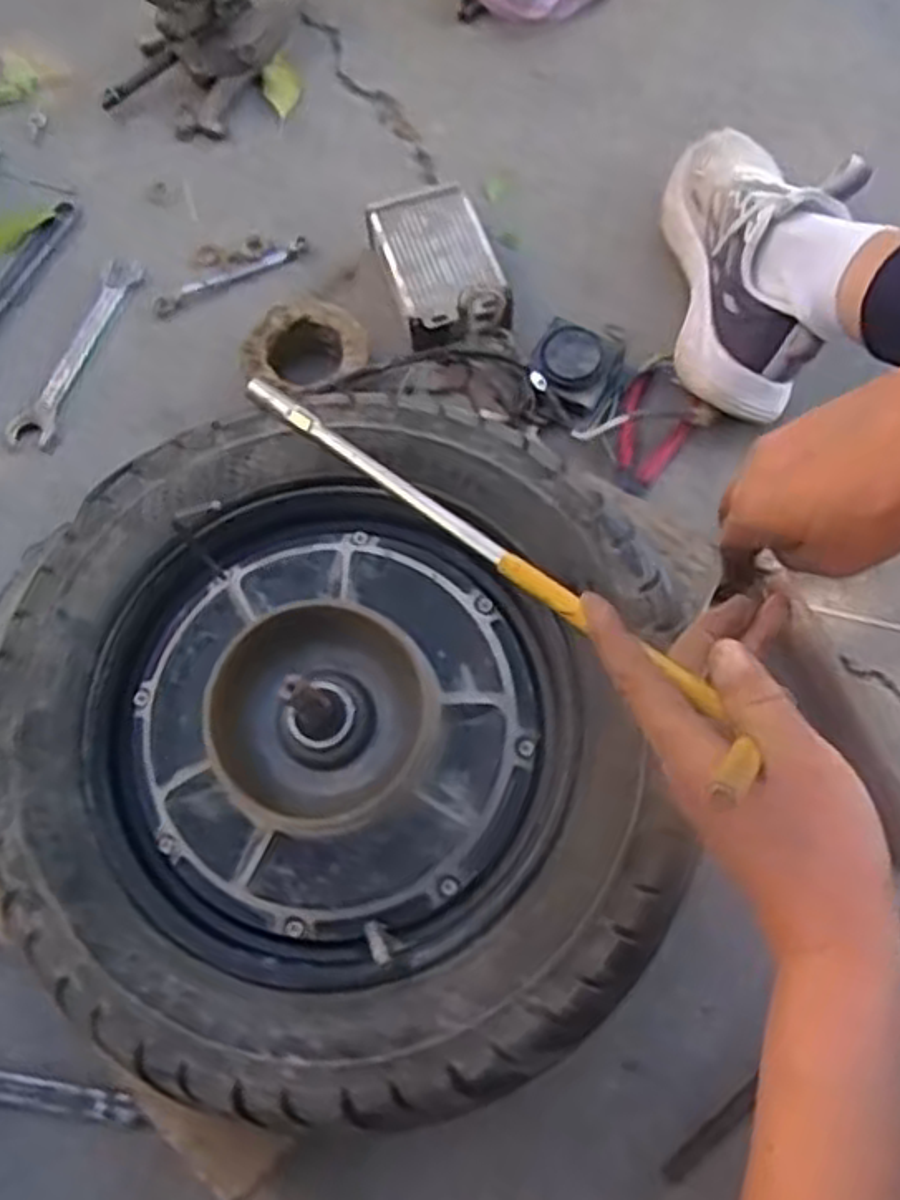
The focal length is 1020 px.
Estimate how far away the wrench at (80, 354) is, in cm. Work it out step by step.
Edge pixels: (133, 262), (14, 448)
Real span across the view ~ 18.7 cm
Apparent span = sqrt((133 - 14)**2 + (448 - 262)**2) = 221 px
Distance from the camera = focal length * real span / apparent span = 1020 * 18.7 / 221 = 86.3 cm
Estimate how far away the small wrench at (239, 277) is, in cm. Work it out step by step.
Edge pixels: (154, 311), (307, 243)
Real span across the view ~ 14.4 cm
Apparent span = sqrt((307 - 154)**2 + (311 - 243)**2) = 167 px
Distance from the camera = focal length * real span / apparent span = 1020 * 14.4 / 167 = 88.0 cm
